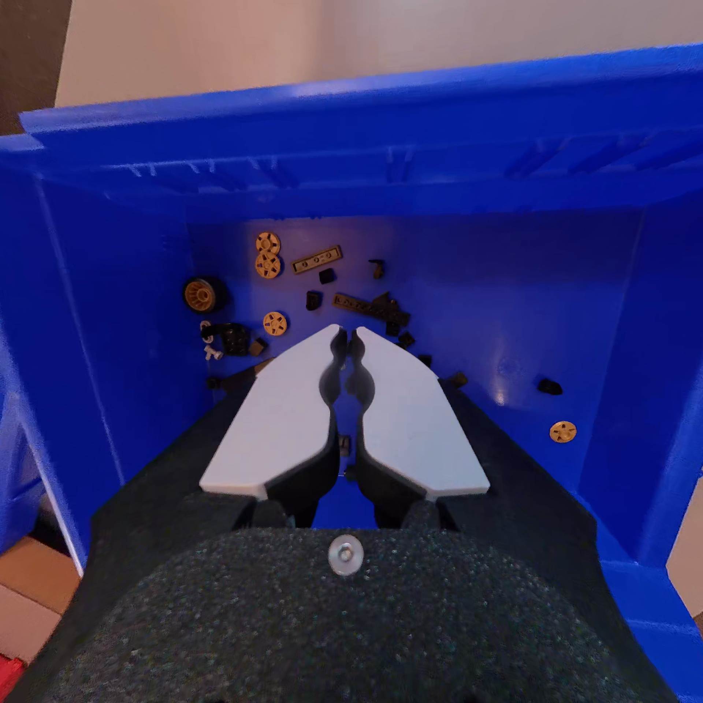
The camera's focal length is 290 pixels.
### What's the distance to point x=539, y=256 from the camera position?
About 16.6 cm

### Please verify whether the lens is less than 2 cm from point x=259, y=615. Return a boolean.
False

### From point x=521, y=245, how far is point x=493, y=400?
About 9.5 cm

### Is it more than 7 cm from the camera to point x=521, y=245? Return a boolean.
True

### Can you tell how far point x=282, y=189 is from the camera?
About 12.9 cm

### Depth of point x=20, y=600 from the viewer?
About 21.9 cm

